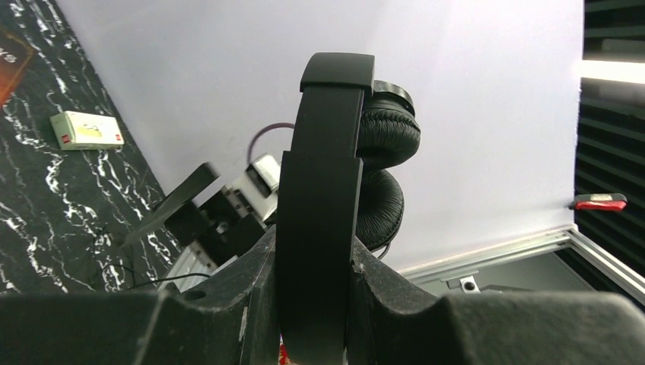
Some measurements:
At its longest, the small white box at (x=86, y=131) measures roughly 10.9cm.
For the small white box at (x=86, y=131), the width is 6.3cm.
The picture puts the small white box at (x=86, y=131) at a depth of 55.4cm.
